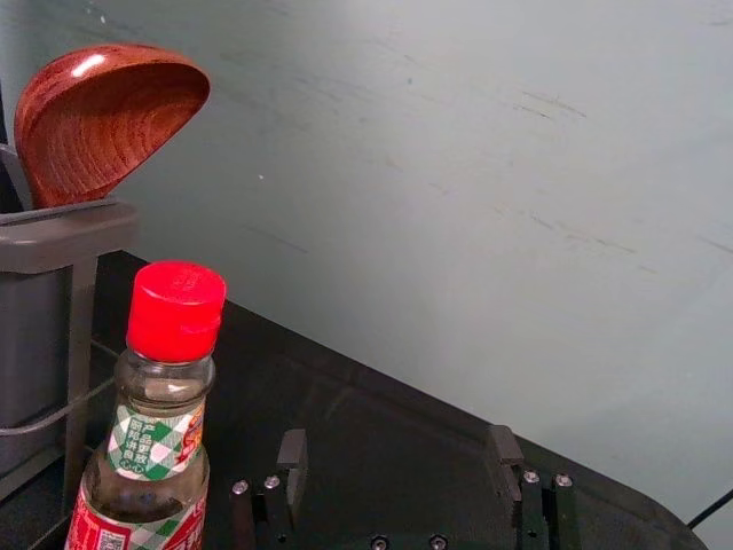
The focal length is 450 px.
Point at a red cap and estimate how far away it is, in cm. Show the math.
Location: (176, 306)
Endpoints: (169, 361), (183, 261)
Apparent size = √((183 − 169)² + (361 − 261)²) = 101 px
Physical size ≈ 3.7 cm
Distance from the camera = focal length × physical size ÷ apparent size = 450 × 3.7 ÷ 101 = 16.5 cm
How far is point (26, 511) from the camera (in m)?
0.22
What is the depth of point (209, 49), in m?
0.68
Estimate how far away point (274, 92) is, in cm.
67.1
